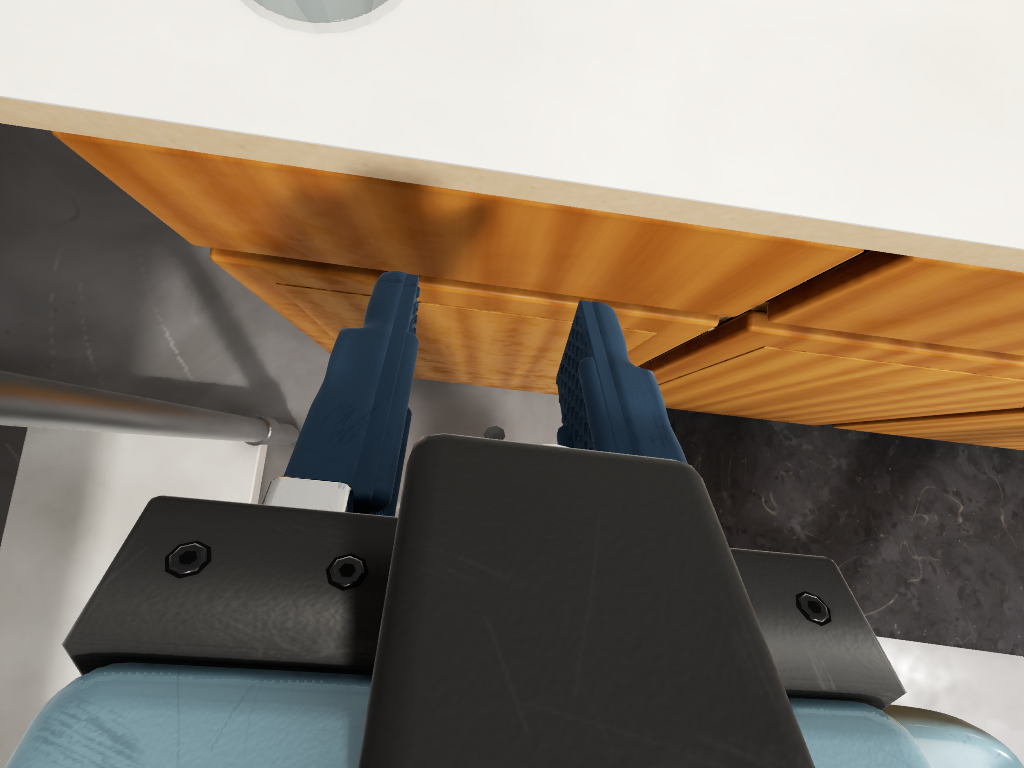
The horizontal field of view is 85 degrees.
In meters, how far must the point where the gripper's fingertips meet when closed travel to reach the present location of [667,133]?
0.159

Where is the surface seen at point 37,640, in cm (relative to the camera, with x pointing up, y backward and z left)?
(-38.7, -83.9, 71.7)

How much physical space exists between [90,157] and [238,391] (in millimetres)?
889

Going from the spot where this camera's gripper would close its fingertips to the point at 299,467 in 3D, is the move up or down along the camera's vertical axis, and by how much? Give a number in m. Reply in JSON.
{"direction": "down", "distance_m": 0.029}

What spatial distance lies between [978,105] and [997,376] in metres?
0.387

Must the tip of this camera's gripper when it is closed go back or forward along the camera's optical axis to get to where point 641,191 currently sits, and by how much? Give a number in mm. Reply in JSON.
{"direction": "forward", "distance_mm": 92}

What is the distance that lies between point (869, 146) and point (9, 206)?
4.819 ft

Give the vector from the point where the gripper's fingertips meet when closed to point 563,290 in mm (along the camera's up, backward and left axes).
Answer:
(56, -266, -45)

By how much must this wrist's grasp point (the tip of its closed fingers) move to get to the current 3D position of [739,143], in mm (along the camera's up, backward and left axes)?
(96, -100, -111)

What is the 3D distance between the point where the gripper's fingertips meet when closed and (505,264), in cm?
23.3

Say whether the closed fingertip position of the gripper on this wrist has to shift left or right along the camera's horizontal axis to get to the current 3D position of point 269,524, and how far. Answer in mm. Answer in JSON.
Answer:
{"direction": "left", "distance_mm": 25}

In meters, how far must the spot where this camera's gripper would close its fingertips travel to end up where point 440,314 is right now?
0.382

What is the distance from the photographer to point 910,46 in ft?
0.895

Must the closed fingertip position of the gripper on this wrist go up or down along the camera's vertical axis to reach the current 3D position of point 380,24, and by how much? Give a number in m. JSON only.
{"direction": "up", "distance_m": 0.145}

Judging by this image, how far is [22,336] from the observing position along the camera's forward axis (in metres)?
1.082

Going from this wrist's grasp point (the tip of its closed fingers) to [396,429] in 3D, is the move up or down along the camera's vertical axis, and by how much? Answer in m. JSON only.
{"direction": "down", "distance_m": 0.024}

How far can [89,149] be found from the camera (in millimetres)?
281

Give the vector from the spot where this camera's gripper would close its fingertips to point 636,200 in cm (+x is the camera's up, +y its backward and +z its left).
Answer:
(7.0, -10.1, -6.3)

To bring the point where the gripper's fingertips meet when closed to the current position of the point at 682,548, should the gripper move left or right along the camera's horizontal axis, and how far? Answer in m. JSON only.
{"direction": "right", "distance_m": 0.021}

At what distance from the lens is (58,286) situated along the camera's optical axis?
1100mm
